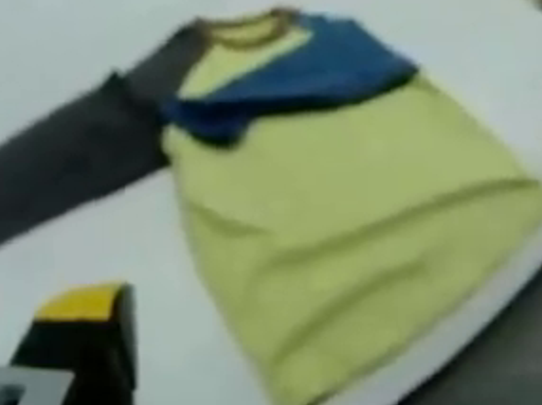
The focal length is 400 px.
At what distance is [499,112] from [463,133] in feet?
0.294

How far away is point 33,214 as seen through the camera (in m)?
0.311

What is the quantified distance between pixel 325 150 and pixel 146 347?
24.3 cm

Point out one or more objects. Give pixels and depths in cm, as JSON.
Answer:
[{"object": "shirt", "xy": [300, 171], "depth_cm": 36.9}]

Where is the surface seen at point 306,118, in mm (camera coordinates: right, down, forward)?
(36, -87, 409)

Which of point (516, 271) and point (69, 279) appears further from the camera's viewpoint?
point (516, 271)

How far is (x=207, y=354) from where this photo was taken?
27.0cm

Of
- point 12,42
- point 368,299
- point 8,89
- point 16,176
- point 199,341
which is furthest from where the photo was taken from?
point 12,42

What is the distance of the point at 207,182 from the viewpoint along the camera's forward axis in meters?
0.344

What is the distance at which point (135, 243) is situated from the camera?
31.3 centimetres

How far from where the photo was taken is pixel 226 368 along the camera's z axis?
26.6 centimetres

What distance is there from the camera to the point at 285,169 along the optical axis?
368 mm

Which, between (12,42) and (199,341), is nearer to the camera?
(199,341)

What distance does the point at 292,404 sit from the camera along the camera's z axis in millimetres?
251

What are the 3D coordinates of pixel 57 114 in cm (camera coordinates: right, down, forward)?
(-22.8, -7.9, 37.6)

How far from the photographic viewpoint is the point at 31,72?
1.335 ft

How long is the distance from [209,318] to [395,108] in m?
0.304

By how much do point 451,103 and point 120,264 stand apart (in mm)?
406
